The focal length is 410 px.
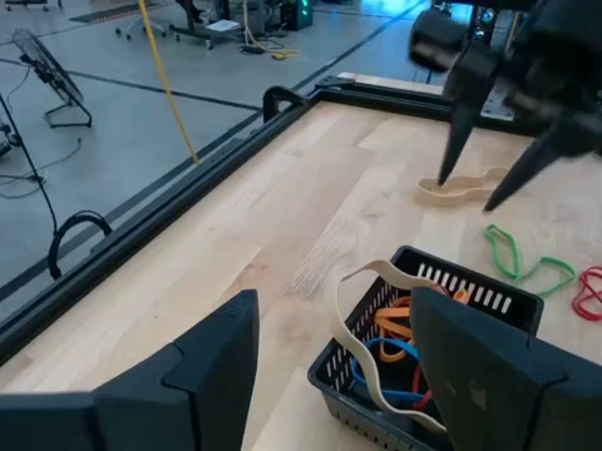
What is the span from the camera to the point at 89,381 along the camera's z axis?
28.6 centimetres

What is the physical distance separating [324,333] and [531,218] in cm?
28.7

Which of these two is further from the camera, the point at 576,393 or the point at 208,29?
the point at 208,29

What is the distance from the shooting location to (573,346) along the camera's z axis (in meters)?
0.320

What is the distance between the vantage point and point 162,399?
0.054 meters

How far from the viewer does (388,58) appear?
12.374 ft

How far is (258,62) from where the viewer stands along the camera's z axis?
3770 mm

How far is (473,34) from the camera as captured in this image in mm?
266

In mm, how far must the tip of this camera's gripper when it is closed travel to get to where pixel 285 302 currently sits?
248

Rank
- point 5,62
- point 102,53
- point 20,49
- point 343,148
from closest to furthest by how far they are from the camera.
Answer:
point 343,148, point 20,49, point 5,62, point 102,53

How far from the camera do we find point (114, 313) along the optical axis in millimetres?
338

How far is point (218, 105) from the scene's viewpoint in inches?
115.63

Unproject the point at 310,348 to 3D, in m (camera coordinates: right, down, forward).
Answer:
(0.007, 0.096, 0.314)

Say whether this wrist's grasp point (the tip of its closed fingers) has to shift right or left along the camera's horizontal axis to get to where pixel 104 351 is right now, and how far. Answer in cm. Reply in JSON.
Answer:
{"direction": "left", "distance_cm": 15.9}

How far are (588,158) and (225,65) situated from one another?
11.749 ft

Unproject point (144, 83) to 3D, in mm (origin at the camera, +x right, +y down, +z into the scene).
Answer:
(-1286, -1171, 3317)

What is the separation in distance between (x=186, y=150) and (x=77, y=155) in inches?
24.72

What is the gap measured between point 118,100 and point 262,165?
292.3 centimetres

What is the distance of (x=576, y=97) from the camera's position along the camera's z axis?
0.827 feet

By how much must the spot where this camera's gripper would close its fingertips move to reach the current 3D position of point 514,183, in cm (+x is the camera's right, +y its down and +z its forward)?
(13.2, -4.8, 15.8)

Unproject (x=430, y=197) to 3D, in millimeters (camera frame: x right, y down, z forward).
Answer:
(152, -33, 478)

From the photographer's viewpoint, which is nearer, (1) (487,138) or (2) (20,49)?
(1) (487,138)

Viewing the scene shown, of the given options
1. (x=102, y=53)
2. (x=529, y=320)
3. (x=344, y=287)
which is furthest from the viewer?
(x=102, y=53)

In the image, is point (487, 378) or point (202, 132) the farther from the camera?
point (202, 132)

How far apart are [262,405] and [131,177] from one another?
82.26 inches

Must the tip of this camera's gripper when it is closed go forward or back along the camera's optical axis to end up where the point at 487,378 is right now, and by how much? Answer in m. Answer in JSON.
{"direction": "back", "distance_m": 0.039}

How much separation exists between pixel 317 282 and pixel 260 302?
0.056m
